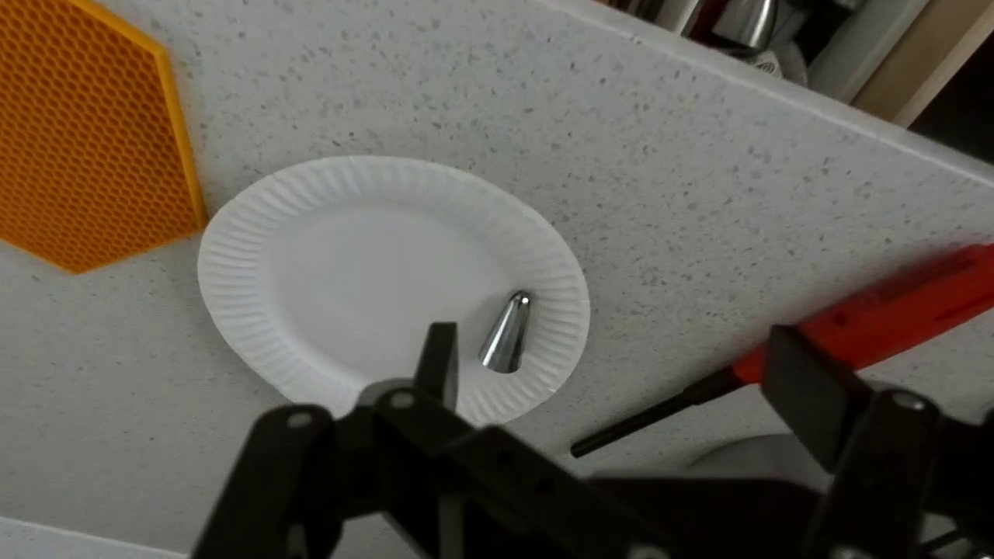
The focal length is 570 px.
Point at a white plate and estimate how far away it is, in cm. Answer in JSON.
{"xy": [373, 264], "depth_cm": 32.6}
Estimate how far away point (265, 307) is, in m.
0.35
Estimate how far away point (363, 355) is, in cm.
37.8
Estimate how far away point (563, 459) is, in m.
0.46
